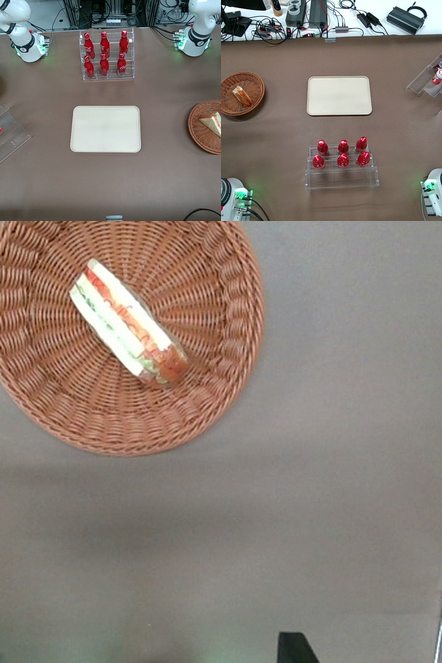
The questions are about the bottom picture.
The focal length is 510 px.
In this image, is the sandwich near (129, 323) over 10 inches away from the camera?
Answer: yes
How big is the depth gap between pixel (316, 641) and pixel (354, 244)? Round it.
Answer: Around 5 inches, I think.
How far are pixel (196, 543) and the sandwich near (129, 323) from each other? Round it.
Answer: That's roughly 12 inches.
